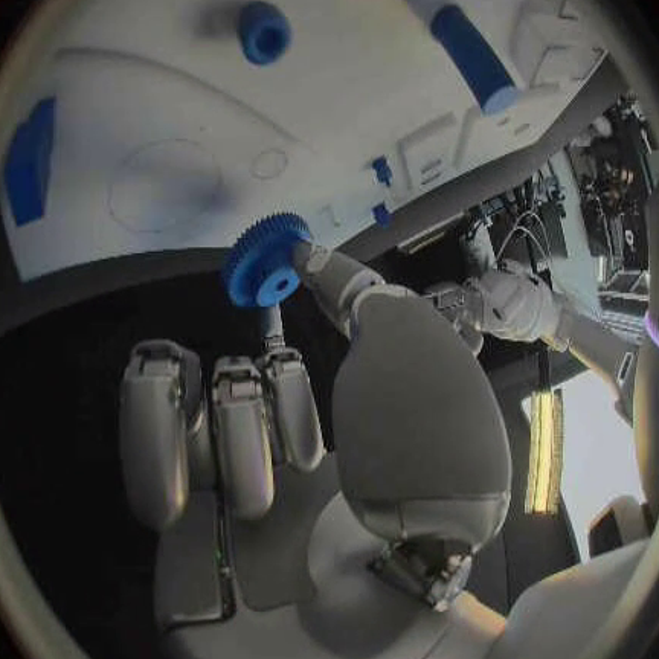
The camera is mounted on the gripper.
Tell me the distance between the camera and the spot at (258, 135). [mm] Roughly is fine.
86 millimetres
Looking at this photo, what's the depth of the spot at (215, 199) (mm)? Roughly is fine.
113 millimetres
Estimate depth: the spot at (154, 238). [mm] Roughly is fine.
105 millimetres
